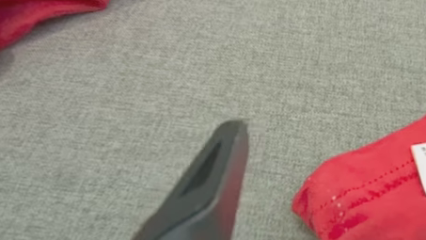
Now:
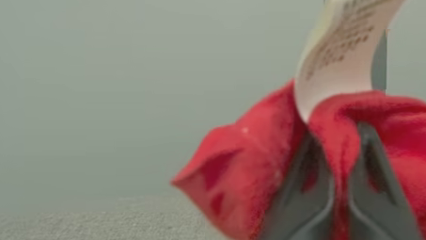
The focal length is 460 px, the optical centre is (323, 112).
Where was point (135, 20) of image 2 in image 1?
out of view
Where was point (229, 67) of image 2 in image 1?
out of view
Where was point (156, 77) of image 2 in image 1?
out of view
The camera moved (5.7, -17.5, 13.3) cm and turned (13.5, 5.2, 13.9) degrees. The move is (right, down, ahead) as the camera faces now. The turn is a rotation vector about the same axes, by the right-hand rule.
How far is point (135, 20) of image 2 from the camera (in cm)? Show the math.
In image 1: out of view, so can't triangulate
Estimated depth ≈ 50.9 cm
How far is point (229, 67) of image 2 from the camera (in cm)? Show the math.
In image 1: out of view, so can't triangulate
Estimated depth ≈ 55.1 cm
